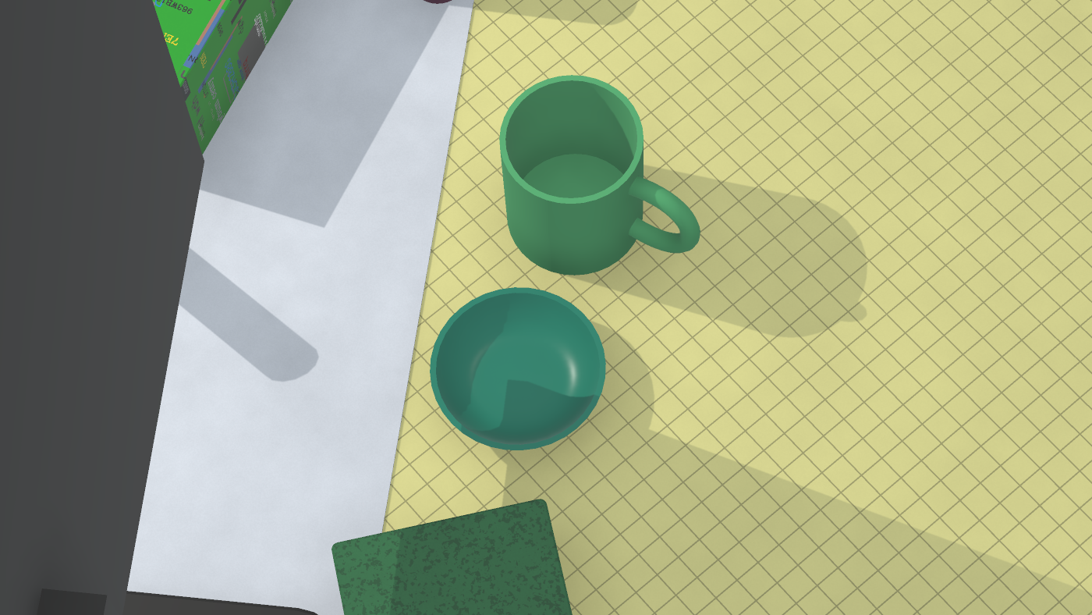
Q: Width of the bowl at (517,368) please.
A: 0.3 ft
